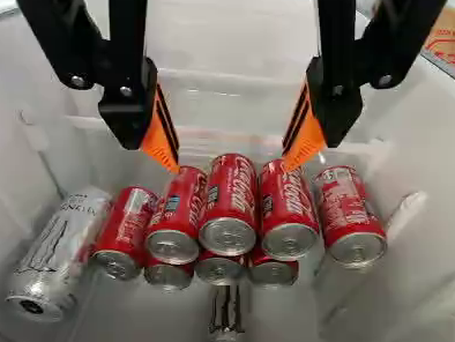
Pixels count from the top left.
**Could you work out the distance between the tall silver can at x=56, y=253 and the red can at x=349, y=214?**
0.293 meters

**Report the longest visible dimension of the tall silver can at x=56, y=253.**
0.148 meters

